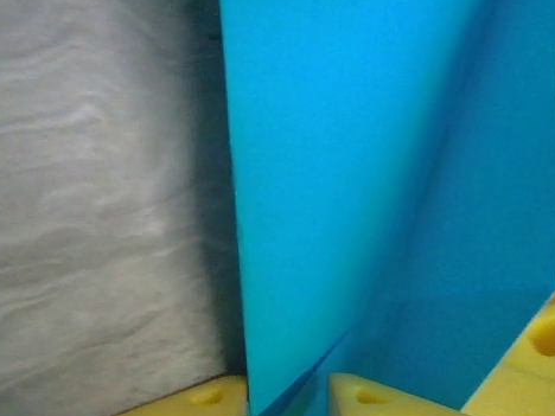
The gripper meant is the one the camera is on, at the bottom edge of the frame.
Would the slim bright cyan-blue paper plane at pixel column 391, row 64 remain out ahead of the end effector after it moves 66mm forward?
No
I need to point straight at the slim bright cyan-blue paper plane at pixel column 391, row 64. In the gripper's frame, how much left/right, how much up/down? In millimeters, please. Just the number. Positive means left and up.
[-21, 60]
